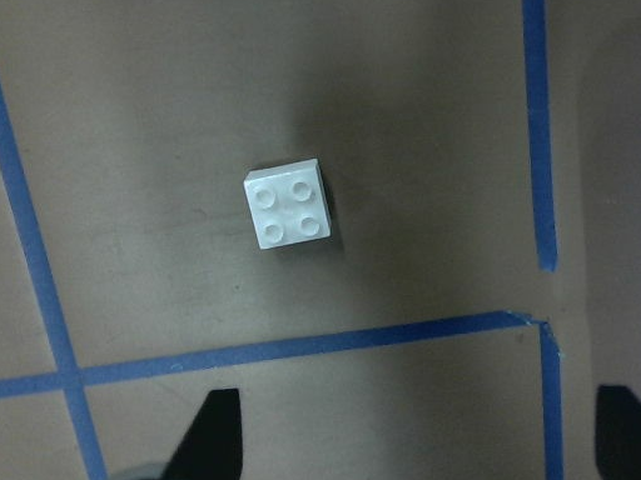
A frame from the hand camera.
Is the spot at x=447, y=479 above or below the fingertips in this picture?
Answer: below
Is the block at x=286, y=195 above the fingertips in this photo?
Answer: yes
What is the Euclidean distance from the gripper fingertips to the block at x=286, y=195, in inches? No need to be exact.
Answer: 5 inches
